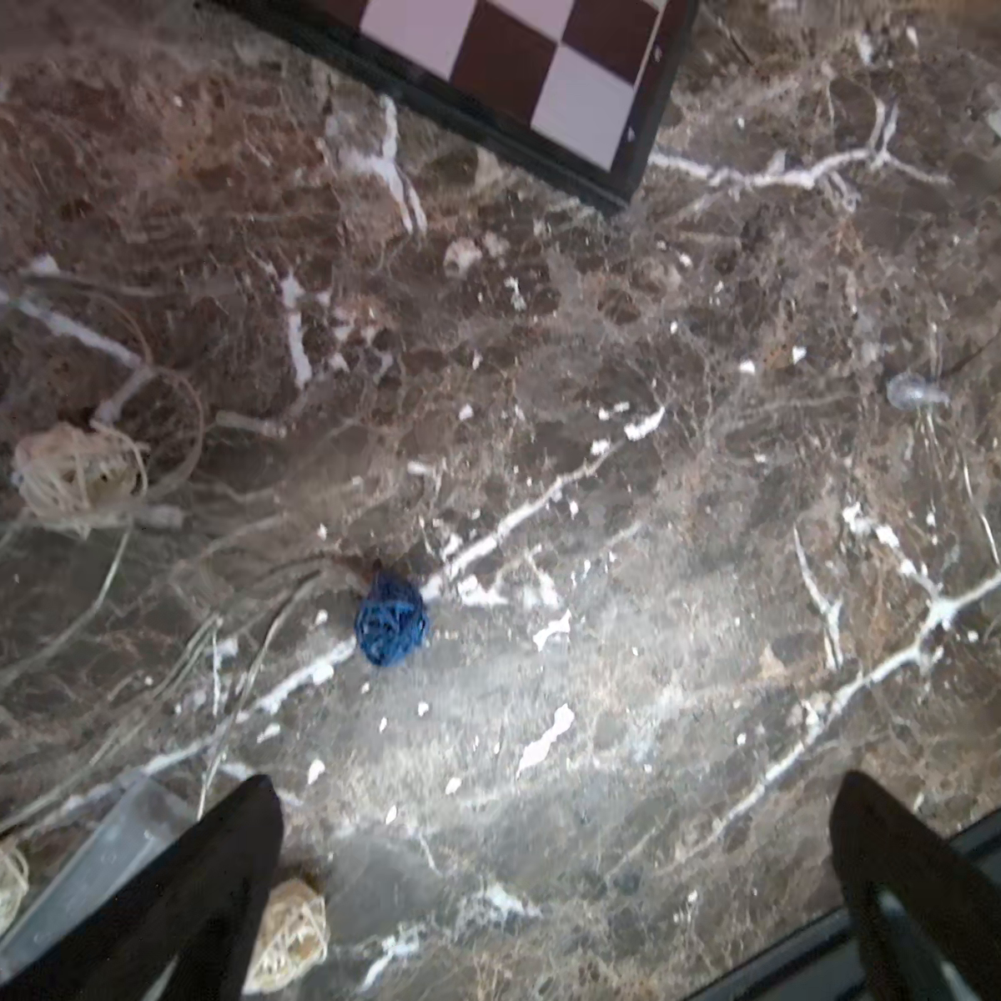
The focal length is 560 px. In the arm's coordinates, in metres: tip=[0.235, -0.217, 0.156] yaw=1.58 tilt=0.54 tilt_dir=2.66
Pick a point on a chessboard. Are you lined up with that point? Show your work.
Chessboard: pixel (546, 77)
Going straight down, the gripper lands at: (460, 617)
Error right in the picture ≈ 0.030 m
Error up in the picture ≈ 0.192 m
Picture right, in the arm's axes = (cos(yaw), sin(yaw)) = (cos(1.58), sin(1.58)) = (-0.009, 1.000)
Picture up, in the arm's axes = (-sin(yaw), cos(yaw)) = (-1.000, -0.009)
Move = error right × picture right + error up × picture up = 0.030 × (-0.009, 1.000) + 0.192 × (-1.000, -0.009) = (-0.192, 0.028) m
New position = tip + move = (0.235, -0.217) + (-0.192, 0.028) = (0.043, -0.189) m
Length of the move = √((-0.192)² + 0.028²) = 0.194 m
Lined up (within 0.02 m)? 0.194 ≥ 0.02, so no
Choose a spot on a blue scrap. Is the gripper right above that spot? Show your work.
Blue scrap: pixel (391, 620)
Going straight down, the gripper lands at: (460, 617)
Error right in the picture ≈ -0.027 m
Error up in the picture ≈ 0.006 m
Picture right, in the arm's axes = (cos(yaw), sin(yaw)) = (cos(1.58), sin(1.58)) = (-0.009, 1.000)
Picture up, in the arm's axes = (-sin(yaw), cos(yaw)) = (-1.000, -0.009)
Move = error right × picture right + error up × picture up = -0.027 × (-0.009, 1.000) + 0.006 × (-1.000, -0.009) = (-0.006, -0.027) m
New position = tip + move = (0.235, -0.217) + (-0.006, -0.027) = (0.229, -0.244) m
Length of the move = √((-0.006)² + (-0.027)²) = 0.028 m
Lined up (within 0.02 m)? 0.028 ≥ 0.02, so no
